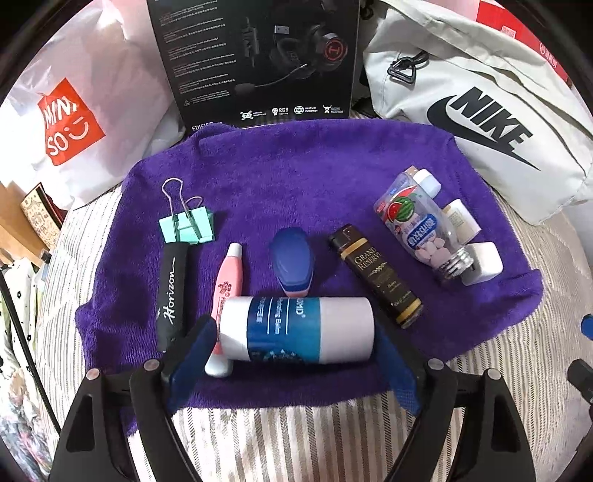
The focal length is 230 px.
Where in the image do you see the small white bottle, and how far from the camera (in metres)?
(459, 219), 0.139 metres

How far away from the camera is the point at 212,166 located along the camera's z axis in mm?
190

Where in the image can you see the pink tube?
(226, 293)

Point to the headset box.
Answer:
[259,59]

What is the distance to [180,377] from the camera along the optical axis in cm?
6.7

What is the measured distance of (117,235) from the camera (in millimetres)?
143

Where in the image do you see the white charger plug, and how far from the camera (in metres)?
[483,261], 0.121 metres

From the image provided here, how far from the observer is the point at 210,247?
6.44 inches

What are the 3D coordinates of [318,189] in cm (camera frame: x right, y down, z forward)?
(2.1, -5.8, 18.6)

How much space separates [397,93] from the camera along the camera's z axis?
7.62 inches

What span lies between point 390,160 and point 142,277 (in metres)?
0.248

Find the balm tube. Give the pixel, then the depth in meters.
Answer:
[298, 327], 0.103 meters

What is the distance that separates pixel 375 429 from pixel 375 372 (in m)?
0.040

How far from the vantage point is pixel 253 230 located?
0.169 metres

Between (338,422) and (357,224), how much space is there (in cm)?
14.0

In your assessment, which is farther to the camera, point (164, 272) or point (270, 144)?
point (270, 144)

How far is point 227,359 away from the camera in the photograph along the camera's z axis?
11.7 cm

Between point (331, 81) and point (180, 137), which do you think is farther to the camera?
point (180, 137)

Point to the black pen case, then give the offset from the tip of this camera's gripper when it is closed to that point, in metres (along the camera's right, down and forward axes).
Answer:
(171,293), offset (-0.081, -0.011, 0.005)

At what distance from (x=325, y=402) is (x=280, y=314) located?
0.062 meters

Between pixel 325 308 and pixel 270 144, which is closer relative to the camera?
pixel 325 308

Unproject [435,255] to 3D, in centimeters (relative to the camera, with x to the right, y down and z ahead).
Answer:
(9.3, -0.1, 12.9)

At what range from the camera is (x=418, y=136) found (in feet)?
0.622
